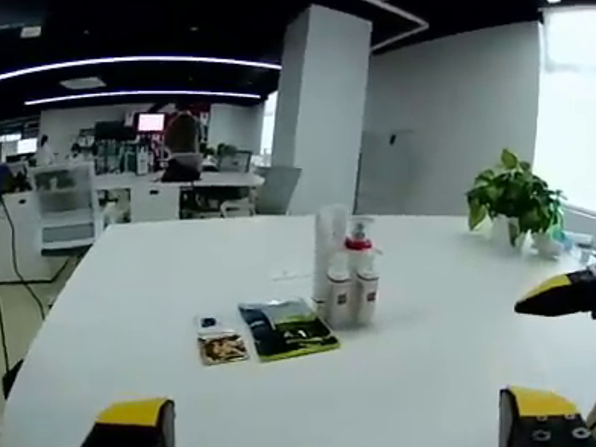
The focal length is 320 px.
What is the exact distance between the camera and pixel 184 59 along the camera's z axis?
4379mm

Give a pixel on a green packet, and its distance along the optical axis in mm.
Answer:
(290, 329), 448 mm

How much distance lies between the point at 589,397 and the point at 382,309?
380 mm

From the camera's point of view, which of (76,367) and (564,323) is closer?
(76,367)

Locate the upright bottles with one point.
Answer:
(346,282)

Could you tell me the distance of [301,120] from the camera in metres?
2.868

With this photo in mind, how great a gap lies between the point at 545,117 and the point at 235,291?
8.887ft

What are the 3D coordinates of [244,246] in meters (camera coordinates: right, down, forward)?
(-0.144, 0.060, 0.856)

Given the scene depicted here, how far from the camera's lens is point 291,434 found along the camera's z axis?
261mm

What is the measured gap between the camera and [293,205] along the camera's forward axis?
118.68 inches

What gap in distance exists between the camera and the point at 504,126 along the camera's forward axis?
7.473 ft

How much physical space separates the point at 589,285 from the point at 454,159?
301.9 centimetres

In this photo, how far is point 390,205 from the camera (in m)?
3.631

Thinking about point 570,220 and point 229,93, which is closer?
point 570,220

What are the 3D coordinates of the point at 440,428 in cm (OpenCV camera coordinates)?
(14.3, 21.1, 25.7)

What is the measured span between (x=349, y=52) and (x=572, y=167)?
2.317m

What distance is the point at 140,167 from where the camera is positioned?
9.827ft

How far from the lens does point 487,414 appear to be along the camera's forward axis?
26.5cm

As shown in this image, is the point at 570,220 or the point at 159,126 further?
the point at 159,126
